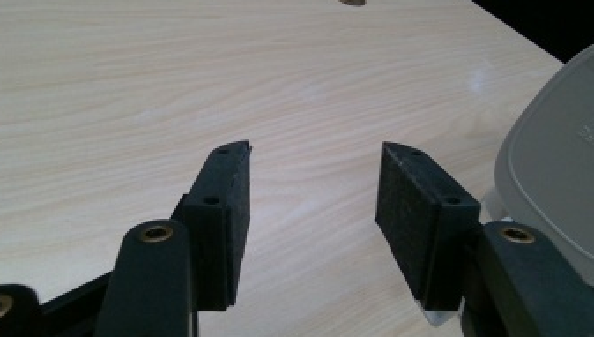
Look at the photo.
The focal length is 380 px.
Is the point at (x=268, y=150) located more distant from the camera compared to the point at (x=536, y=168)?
yes
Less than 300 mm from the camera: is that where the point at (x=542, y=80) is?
no
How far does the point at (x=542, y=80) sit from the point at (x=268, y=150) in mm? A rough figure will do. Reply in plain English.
~408 mm
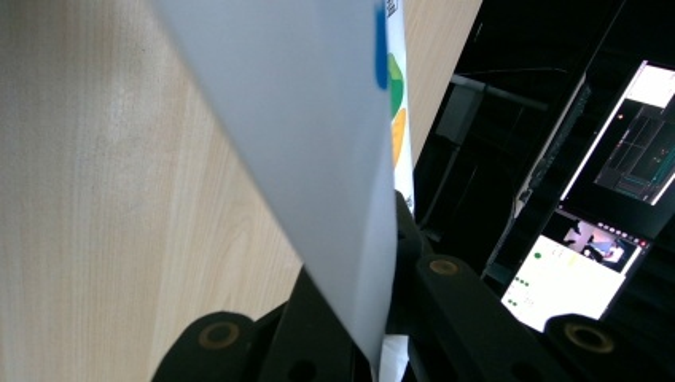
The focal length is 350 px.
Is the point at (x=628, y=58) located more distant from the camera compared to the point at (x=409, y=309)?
yes
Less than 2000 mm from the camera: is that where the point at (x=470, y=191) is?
yes
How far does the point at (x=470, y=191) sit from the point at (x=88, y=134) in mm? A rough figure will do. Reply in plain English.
~1218 mm
